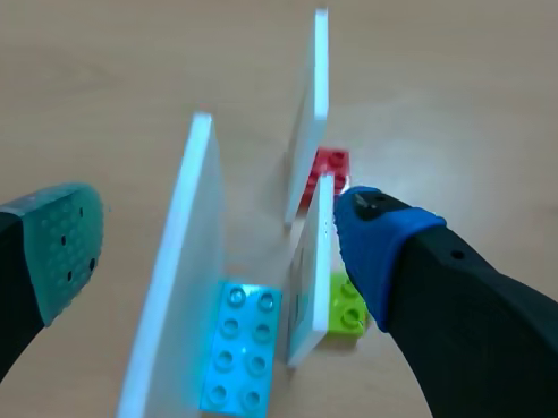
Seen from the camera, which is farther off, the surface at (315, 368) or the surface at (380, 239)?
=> The surface at (315, 368)
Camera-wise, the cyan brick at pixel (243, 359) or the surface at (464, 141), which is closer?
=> The cyan brick at pixel (243, 359)
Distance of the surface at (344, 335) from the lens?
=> 27 centimetres
